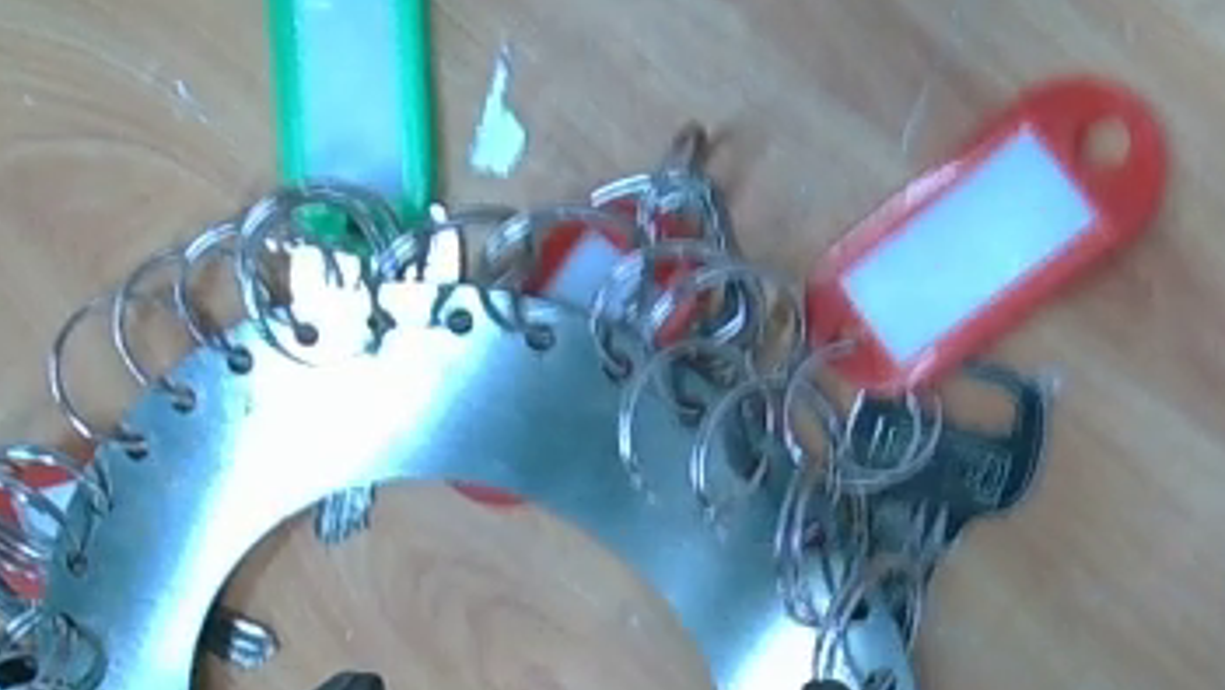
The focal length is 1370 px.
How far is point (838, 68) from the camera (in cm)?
17.2
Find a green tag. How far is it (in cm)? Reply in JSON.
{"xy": [344, 54], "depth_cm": 18.5}
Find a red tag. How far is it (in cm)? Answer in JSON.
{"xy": [978, 236], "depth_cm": 17.1}
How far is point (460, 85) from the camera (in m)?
0.18
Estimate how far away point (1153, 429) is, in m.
0.17
